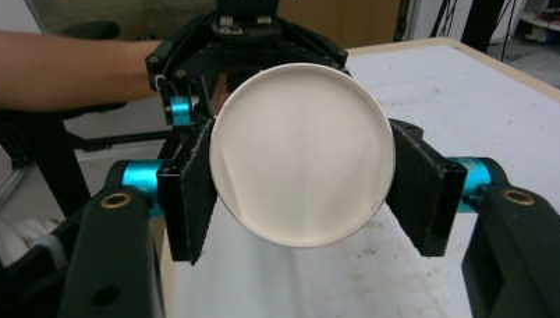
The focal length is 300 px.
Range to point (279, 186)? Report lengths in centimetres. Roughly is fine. 10 cm
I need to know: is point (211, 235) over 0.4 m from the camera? no
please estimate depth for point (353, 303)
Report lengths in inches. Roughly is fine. 9 in
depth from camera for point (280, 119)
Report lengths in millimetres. 93 mm
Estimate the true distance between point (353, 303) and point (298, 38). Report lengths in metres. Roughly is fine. 0.19 m
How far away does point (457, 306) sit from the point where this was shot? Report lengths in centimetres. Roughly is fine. 22 cm
